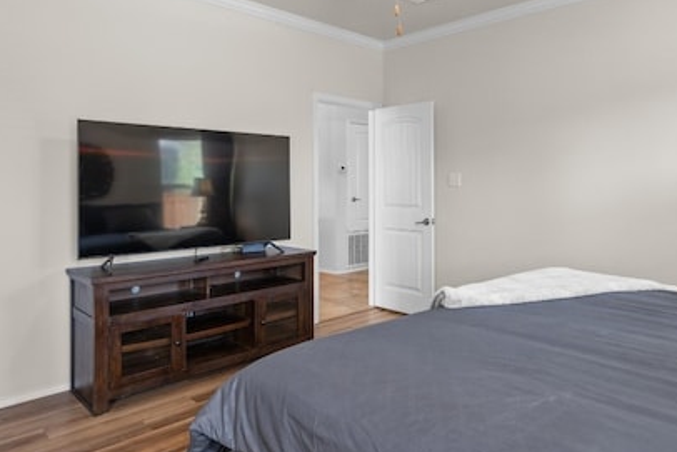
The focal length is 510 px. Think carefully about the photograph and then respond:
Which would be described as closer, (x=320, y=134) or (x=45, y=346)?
(x=45, y=346)

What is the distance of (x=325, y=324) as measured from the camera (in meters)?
4.64

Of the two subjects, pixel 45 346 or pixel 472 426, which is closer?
pixel 472 426

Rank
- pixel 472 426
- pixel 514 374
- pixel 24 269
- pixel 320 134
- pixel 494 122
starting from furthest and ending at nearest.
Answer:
1. pixel 320 134
2. pixel 494 122
3. pixel 24 269
4. pixel 514 374
5. pixel 472 426

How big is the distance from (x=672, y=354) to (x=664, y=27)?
2.65 m

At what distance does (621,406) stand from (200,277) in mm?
2749

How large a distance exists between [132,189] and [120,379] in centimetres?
111

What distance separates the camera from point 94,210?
3.23 meters

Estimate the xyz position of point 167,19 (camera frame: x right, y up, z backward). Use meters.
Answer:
(-1.17, 1.45, -3.64)

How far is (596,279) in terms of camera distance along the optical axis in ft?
7.61

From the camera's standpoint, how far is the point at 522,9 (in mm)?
3775

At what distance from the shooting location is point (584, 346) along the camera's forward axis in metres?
1.49

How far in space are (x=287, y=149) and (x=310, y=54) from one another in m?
0.98

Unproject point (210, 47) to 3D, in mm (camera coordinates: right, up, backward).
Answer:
(-930, 1338, -3849)

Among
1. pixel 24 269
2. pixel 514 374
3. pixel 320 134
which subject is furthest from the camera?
pixel 320 134

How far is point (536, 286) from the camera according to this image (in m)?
2.21

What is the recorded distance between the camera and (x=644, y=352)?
1.41 metres

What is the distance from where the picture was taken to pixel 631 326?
5.48ft

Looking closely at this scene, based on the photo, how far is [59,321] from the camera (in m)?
3.37

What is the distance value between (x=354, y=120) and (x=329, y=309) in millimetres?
3183

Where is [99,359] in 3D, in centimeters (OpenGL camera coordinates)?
(-127, -71, -301)

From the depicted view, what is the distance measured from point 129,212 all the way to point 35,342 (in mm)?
906

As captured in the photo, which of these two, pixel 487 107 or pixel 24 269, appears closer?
pixel 24 269
